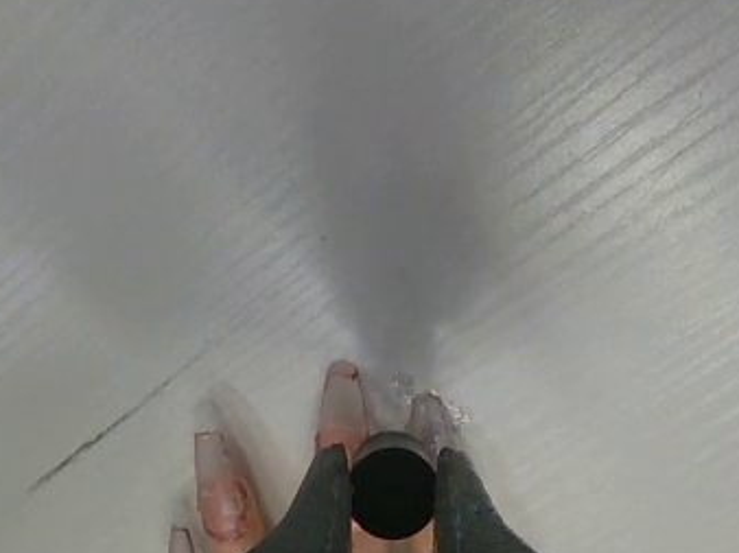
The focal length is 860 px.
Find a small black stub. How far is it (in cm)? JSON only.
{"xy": [392, 479], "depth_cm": 13.6}
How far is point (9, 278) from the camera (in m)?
0.158
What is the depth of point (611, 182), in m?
0.143
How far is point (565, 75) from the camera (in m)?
0.133
